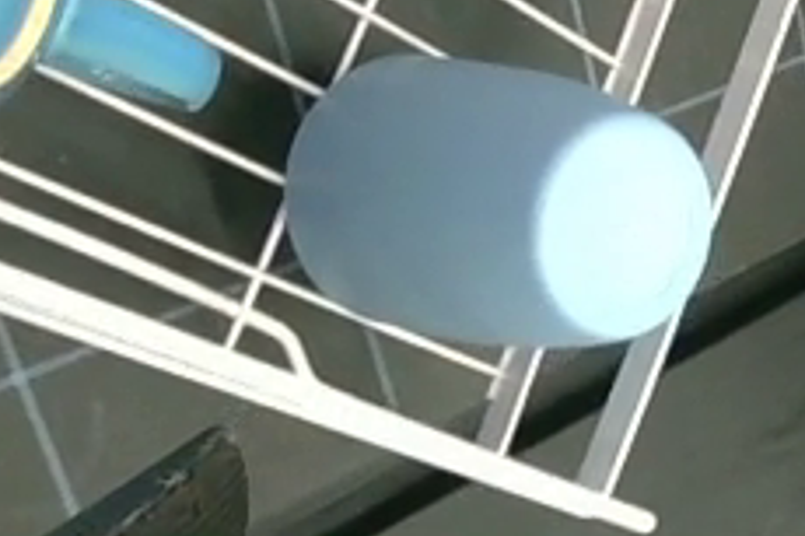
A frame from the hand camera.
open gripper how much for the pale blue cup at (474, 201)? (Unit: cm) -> 6.5 cm
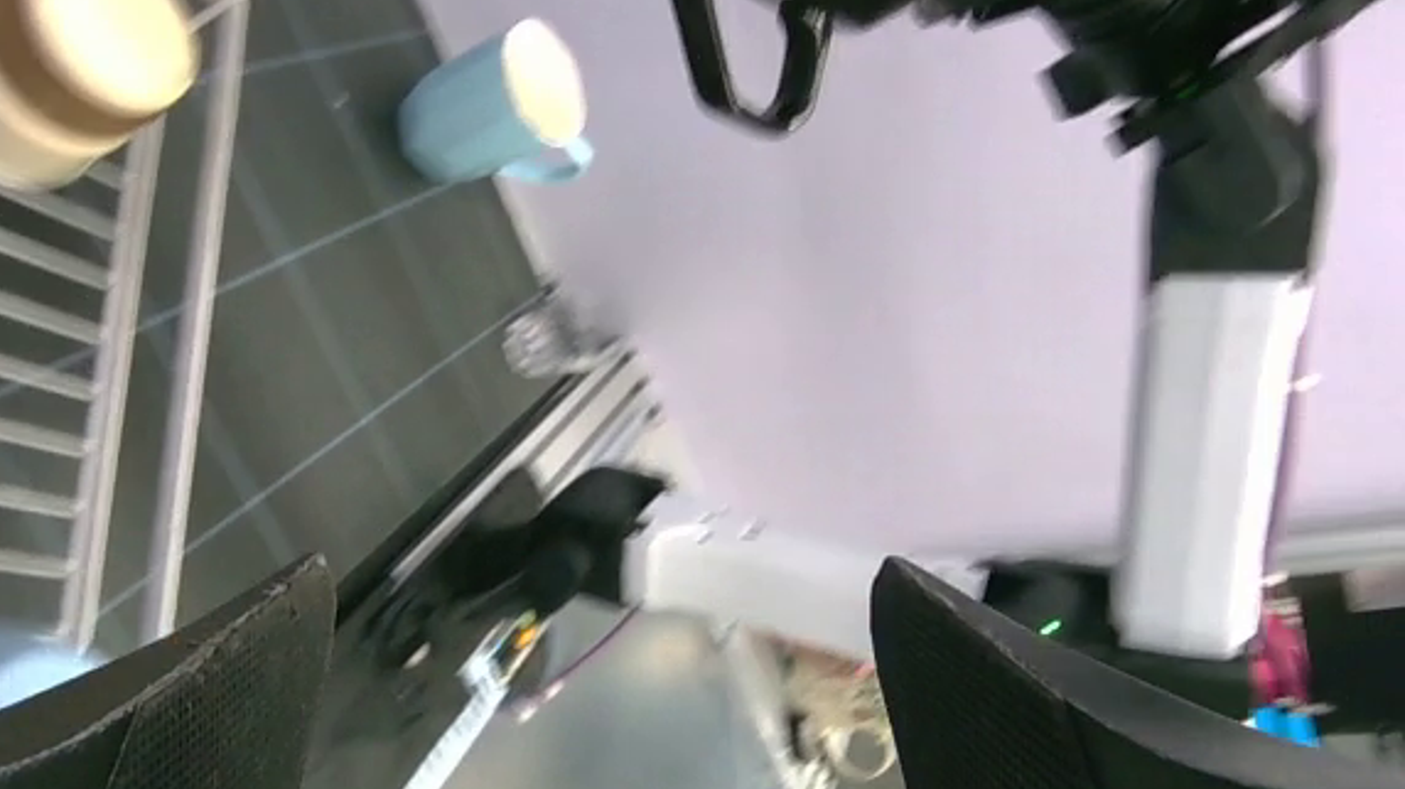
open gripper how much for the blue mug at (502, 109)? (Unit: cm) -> 8.4 cm
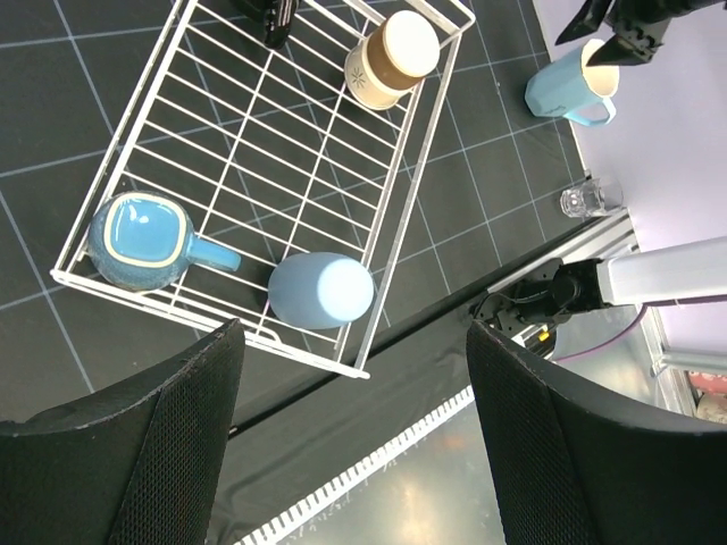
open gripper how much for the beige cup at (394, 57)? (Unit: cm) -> 6.5 cm
